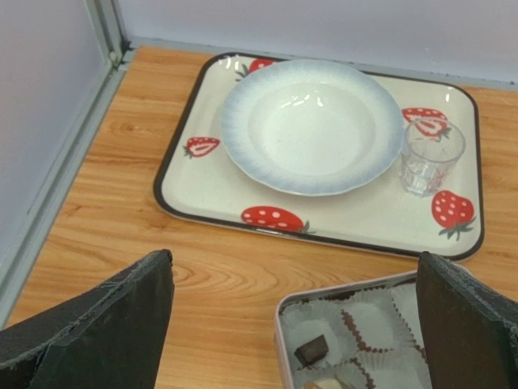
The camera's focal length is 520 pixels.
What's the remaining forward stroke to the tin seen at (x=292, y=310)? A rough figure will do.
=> ~14 cm.
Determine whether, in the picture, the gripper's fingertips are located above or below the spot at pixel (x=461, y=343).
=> Above.
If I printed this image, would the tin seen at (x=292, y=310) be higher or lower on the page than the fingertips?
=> Lower.
